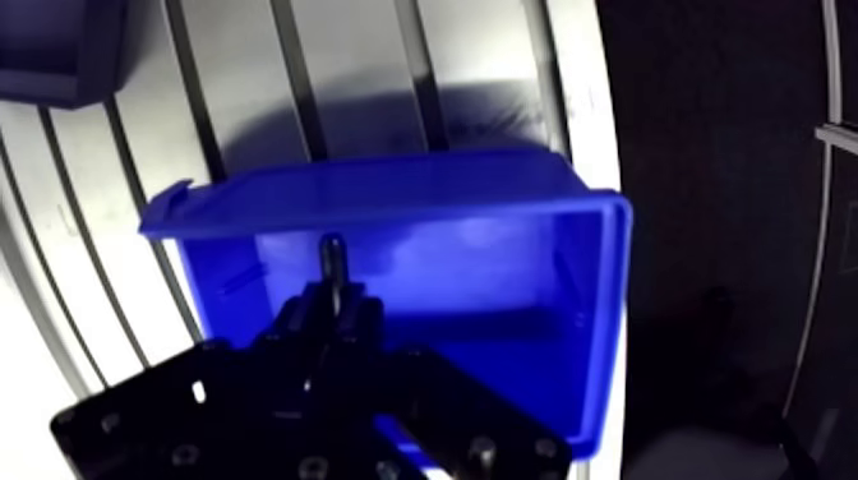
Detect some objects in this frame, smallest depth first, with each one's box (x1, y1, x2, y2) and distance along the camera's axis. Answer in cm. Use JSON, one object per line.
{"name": "dark plastic bin", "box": [0, 0, 126, 109], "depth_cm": 17.8}
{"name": "blue plastic bin", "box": [140, 151, 631, 458], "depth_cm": 21.7}

